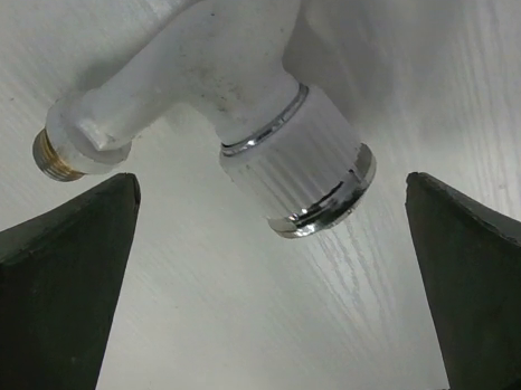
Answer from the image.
If image x increased to the left instead, would the x of the white spout minus the x of the brass threaded stub be positive or negative? Return JSON.
Answer: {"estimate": "negative"}
If you cut out the brass threaded stub and the white spout and pasted them in a row reversing their left-to-right order, which would be leftmost, the white spout or the brass threaded stub? Return JSON.
Answer: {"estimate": "the white spout"}
